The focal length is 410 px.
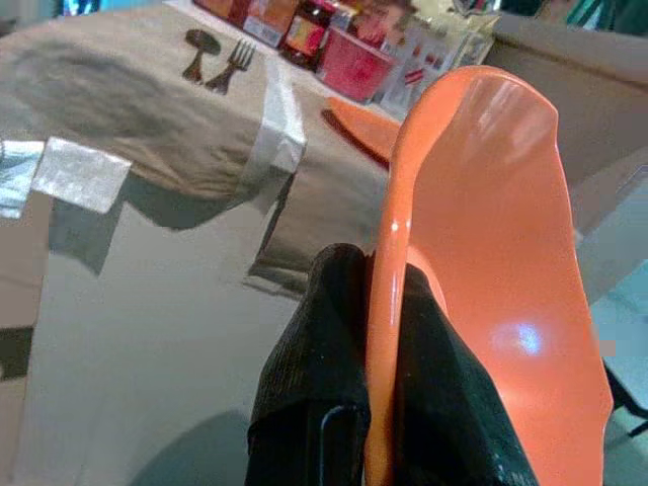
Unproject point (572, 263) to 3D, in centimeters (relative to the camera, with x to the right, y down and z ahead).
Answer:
(12.3, 1.0, 20.5)

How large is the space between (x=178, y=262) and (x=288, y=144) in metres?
0.198

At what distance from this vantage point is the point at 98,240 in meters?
0.446

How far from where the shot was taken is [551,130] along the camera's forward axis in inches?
6.45

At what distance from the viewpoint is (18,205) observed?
355mm

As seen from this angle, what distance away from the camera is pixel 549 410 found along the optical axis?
20.2cm

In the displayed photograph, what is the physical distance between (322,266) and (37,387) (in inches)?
26.99

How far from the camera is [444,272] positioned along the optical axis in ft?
0.643

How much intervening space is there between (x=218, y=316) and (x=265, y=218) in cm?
16.9

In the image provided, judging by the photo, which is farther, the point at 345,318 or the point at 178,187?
the point at 178,187

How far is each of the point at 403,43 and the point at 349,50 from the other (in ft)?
0.450

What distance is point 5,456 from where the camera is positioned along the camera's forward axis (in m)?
0.718

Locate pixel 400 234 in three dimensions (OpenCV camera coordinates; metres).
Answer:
(0.012, -0.001, 0.068)

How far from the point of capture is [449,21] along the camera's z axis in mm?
671

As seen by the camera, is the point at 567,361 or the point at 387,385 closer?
the point at 387,385

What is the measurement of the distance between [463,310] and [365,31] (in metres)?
0.580

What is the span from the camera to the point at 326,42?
670mm

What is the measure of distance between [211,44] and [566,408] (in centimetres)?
49.4

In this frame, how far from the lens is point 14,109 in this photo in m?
0.320

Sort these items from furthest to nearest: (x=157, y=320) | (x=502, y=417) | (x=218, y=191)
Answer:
(x=157, y=320)
(x=218, y=191)
(x=502, y=417)

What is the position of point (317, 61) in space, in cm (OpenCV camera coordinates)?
(-1.9, -31.4, 70.2)

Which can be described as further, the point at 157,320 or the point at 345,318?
the point at 157,320

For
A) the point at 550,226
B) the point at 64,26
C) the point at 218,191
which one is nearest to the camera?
the point at 550,226
